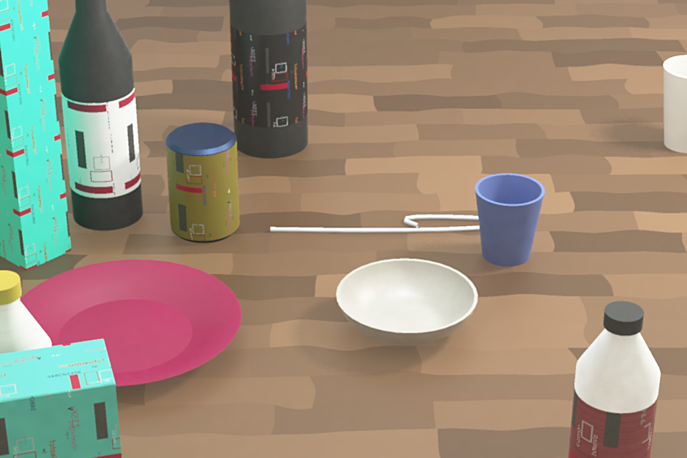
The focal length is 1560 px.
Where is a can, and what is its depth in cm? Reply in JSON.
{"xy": [202, 182], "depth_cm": 161.1}
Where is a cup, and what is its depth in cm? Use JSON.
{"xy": [508, 217], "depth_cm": 157.0}
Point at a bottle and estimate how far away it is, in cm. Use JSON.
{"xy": [615, 390], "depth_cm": 119.6}
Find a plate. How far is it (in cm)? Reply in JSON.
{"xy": [139, 315], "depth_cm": 151.8}
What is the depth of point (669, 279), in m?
1.59
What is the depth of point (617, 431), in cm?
121.3
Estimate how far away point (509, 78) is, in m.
2.03
